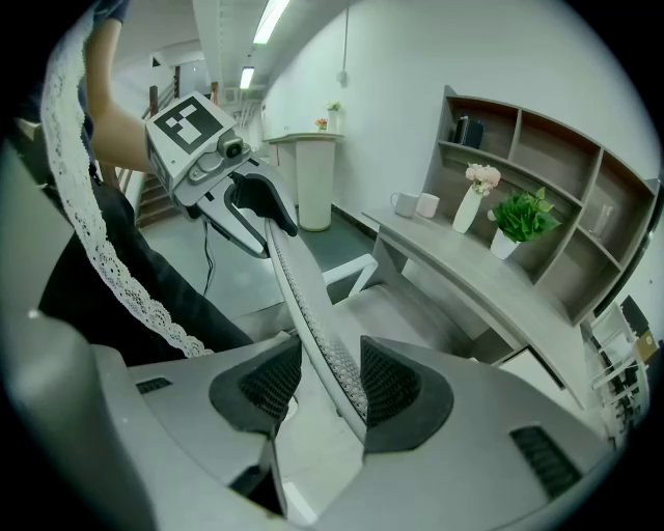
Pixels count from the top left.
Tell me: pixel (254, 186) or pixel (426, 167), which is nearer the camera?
Going with pixel (254, 186).
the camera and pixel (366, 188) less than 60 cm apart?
Nope.
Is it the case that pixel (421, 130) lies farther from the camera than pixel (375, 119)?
Nope.
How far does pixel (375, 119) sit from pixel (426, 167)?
Estimated: 53.7 cm.
